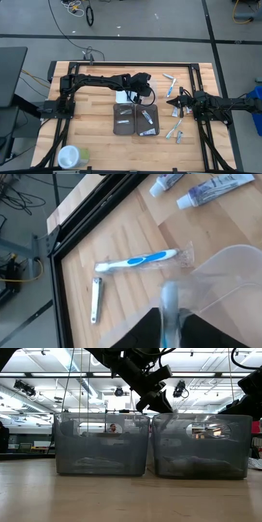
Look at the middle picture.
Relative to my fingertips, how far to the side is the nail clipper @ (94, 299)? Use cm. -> left by 11.4 cm
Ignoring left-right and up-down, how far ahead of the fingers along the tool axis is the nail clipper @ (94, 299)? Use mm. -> 233 mm
